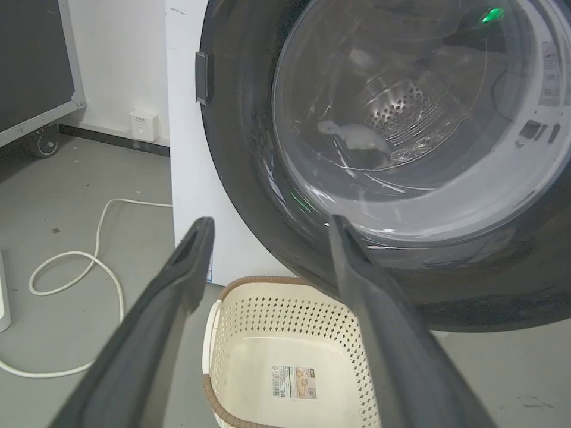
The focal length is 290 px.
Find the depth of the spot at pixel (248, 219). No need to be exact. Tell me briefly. The distance between the lens and the spot at pixel (248, 219) is 47 centimetres.
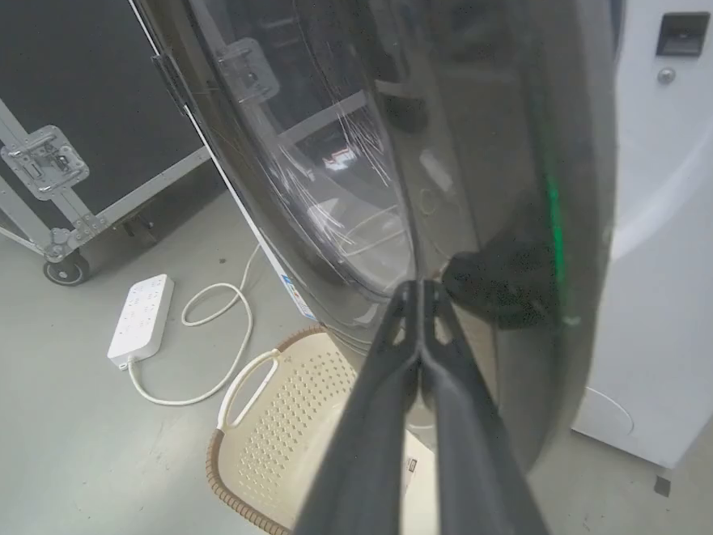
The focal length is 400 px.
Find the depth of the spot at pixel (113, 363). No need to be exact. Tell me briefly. The distance between the lens and the spot at pixel (113, 363) is 85 centimetres.
